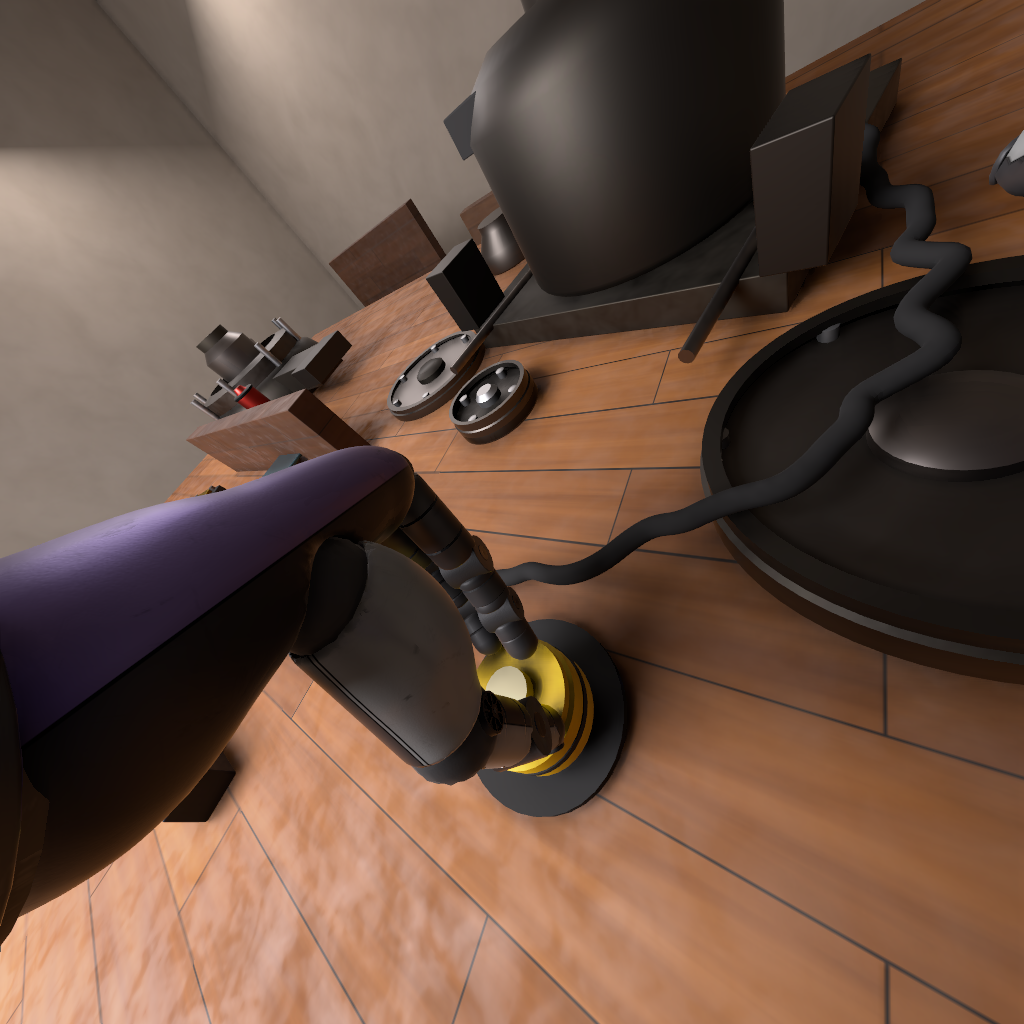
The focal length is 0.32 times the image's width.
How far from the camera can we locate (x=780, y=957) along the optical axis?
19.5 centimetres

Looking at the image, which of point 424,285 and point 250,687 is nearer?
point 250,687

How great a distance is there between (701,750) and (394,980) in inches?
11.03

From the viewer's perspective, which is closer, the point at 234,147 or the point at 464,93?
the point at 464,93

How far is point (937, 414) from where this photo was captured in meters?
0.247

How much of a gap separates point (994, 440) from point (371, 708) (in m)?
0.363

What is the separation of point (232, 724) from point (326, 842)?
0.406 meters

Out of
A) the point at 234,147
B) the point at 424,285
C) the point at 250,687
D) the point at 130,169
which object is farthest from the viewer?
the point at 234,147

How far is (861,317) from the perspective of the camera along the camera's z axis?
1.122 feet

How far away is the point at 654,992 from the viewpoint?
21.0 centimetres

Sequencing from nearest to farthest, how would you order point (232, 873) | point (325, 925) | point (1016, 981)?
point (1016, 981), point (325, 925), point (232, 873)

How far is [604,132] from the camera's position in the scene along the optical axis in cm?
42.7

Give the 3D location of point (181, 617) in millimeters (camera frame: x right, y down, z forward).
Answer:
(-66, 21, 76)

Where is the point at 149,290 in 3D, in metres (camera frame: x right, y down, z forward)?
(-2.602, -1.590, 2.715)

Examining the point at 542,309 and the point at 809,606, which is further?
the point at 542,309

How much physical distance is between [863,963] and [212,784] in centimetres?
61.7

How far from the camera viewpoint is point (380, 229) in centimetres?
212.1

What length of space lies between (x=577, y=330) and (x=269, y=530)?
63.6cm

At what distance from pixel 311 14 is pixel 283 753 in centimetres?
356.1

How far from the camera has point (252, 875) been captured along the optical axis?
38.8 cm

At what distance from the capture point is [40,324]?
235.1 centimetres

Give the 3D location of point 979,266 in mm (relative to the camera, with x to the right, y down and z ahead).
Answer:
(354, -186, 287)

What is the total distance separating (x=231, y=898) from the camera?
0.385 metres
